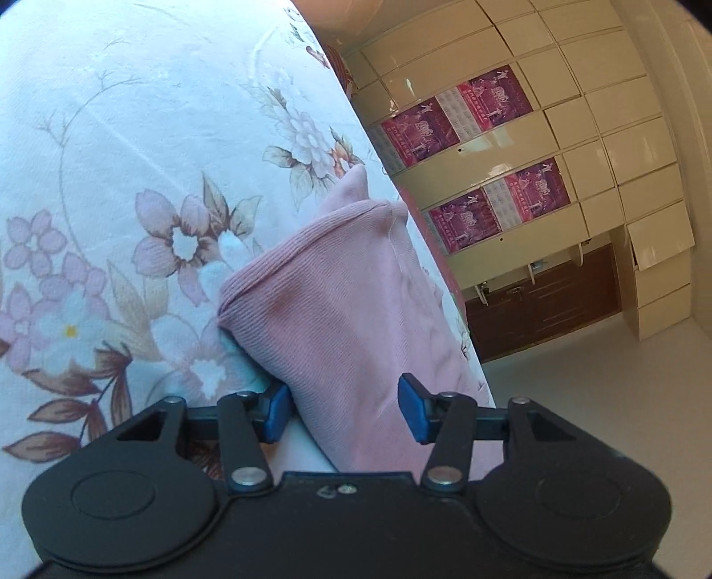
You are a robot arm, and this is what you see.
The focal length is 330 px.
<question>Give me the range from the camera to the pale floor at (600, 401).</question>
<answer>218.9 centimetres</answer>
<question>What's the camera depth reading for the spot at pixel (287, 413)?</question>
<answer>12.4 centimetres</answer>
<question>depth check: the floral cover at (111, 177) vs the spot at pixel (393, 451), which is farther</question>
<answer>The spot at pixel (393, 451)</answer>
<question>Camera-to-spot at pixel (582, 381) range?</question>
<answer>248.4 centimetres</answer>
